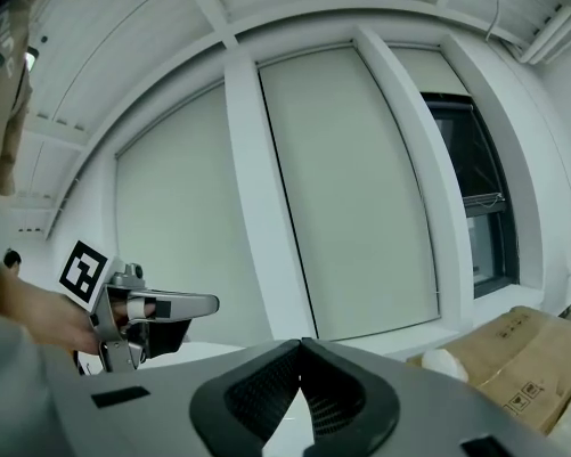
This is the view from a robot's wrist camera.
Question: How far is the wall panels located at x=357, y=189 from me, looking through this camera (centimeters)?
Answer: 93.4 cm.

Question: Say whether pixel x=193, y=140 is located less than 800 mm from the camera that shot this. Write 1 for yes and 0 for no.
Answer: 0

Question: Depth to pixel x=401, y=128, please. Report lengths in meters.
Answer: 0.863 m.

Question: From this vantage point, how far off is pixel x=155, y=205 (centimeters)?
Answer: 130.3 cm.

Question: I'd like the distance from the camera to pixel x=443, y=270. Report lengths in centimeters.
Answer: 70.3 cm.

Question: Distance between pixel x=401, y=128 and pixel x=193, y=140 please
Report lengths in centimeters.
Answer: 147.1 cm.

